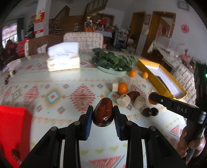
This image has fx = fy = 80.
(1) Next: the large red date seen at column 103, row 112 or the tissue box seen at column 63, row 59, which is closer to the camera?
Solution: large red date
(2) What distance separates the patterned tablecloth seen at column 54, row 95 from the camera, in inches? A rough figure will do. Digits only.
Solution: 8
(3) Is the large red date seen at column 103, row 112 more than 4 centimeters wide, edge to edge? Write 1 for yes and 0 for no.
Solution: 0
